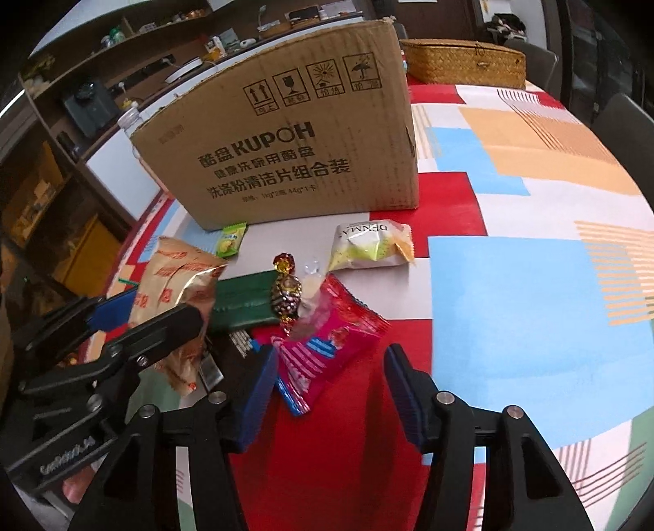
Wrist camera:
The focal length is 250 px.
Q1. Measure longest side of the pale wrapped cake. I need it in centimeters. Leave out the unit.
A1. 5.8

Q2. How far apart, point to point, are the pale wrapped cake at (368,245) and the red packet at (327,347)? I need it in centimeters. Leave out the unit.
A2. 7.1

Q3. The pale wrapped cake: how wide? I need it in centimeters. Leave out the unit.
A3. 3.2

